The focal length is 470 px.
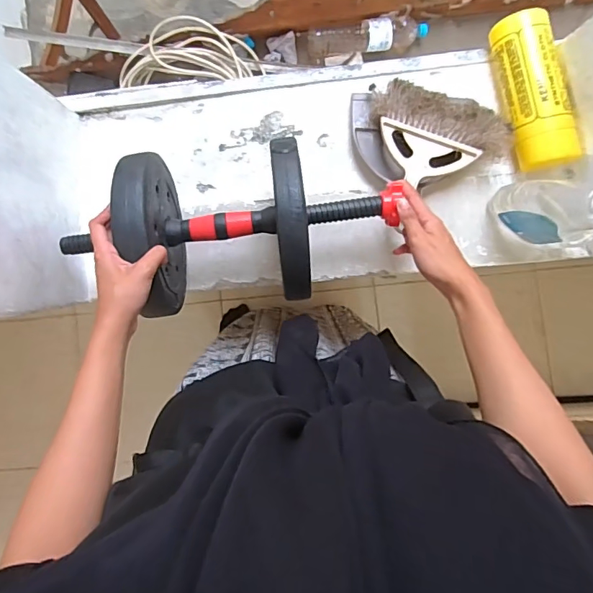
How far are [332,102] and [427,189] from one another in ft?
0.567

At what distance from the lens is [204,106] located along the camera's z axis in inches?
24.45

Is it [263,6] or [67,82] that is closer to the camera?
[263,6]

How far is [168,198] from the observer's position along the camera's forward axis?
54.9cm

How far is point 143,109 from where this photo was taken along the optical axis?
0.622m

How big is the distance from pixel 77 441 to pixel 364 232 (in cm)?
43.1

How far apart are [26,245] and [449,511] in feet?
1.550

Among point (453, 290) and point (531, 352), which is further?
point (531, 352)

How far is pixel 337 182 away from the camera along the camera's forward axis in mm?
634

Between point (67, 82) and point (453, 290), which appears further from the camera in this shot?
point (67, 82)

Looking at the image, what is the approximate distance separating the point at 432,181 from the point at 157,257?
14.85 inches

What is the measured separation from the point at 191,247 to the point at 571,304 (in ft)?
3.300

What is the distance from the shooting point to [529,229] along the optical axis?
0.606m

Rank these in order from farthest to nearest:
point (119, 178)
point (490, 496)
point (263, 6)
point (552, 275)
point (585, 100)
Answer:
point (552, 275)
point (263, 6)
point (585, 100)
point (119, 178)
point (490, 496)

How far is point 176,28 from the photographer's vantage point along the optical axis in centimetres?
111.2

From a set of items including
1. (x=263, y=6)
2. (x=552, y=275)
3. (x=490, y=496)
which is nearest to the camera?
(x=490, y=496)

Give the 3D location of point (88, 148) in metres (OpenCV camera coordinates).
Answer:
(-0.297, -0.211, 0.615)

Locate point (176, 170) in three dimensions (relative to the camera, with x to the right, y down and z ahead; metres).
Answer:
(-0.169, -0.179, 0.625)

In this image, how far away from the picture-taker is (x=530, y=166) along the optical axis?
23.84 inches

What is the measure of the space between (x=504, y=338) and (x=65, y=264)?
0.486 meters

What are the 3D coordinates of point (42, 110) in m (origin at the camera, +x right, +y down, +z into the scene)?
(-0.314, -0.231, 0.523)

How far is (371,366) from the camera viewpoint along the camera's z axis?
44.9cm

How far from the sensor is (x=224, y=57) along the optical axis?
1.130 m
